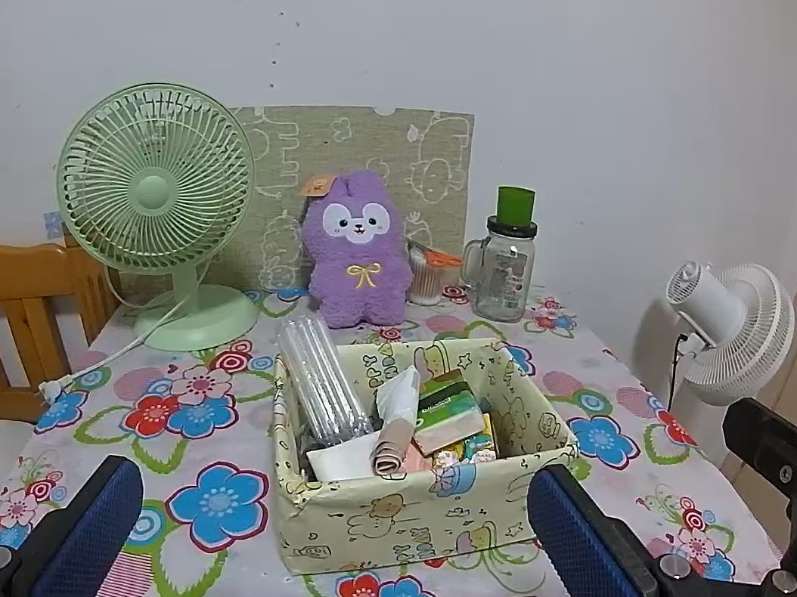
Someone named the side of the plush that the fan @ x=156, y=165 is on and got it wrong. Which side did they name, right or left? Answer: right
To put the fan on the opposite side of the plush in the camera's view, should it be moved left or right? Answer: right
